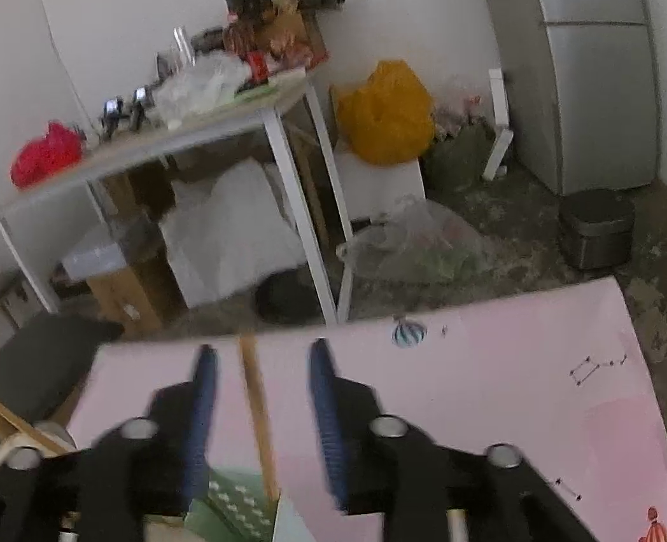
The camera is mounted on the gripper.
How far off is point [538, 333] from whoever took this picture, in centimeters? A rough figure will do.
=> Point [538, 333] sits about 39 cm away.
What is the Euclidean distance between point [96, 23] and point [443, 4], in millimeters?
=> Estimated: 1969 mm.
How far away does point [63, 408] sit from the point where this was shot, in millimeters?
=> Roughly 569 mm.
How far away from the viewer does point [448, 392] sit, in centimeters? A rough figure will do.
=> Approximately 36 cm.
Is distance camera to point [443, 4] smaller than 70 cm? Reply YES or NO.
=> NO
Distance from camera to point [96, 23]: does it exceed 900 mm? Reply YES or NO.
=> YES
